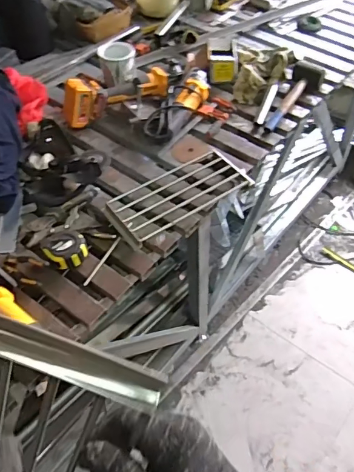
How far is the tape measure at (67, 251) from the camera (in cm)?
96.8
